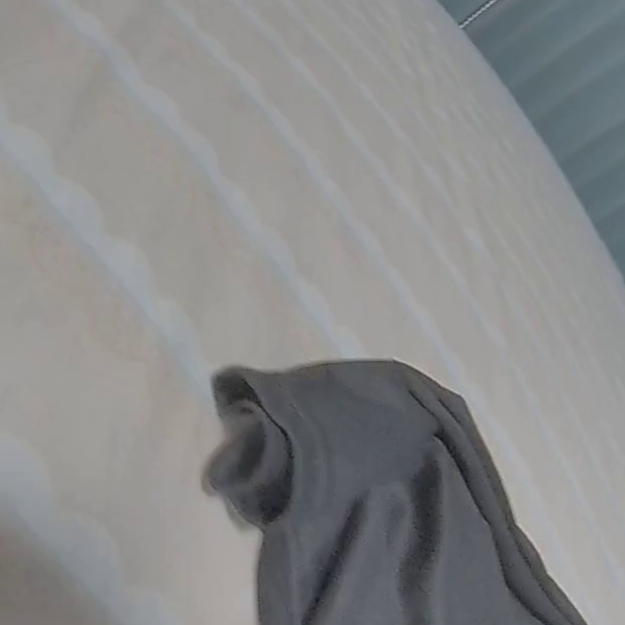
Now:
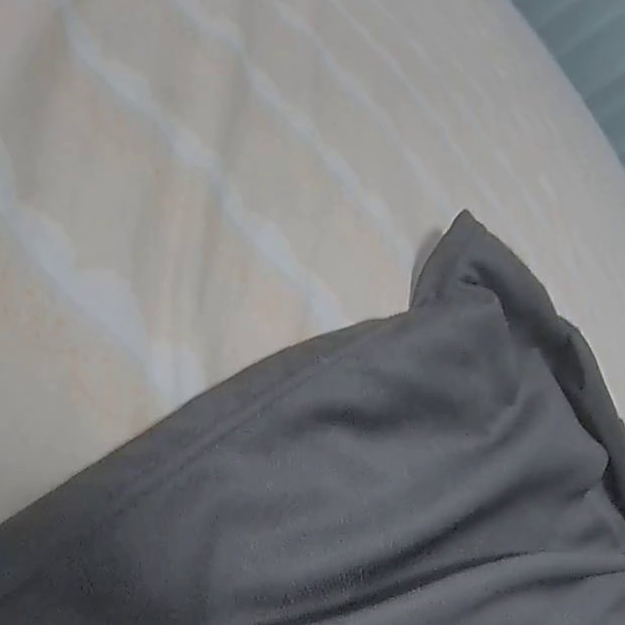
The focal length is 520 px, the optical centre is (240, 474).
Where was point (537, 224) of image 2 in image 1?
[447, 278]
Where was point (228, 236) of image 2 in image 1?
out of view
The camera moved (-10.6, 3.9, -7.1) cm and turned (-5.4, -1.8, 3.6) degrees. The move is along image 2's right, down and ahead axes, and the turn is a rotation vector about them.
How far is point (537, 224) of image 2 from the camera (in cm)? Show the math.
Same point in image 1: (447, 278)
Lens distortion: too large to triangulate
Depth by eye ≈ 35.8 cm
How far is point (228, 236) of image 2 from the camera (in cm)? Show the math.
Same point in image 1: out of view, so can't triangulate
Depth by eye ≈ 17.1 cm
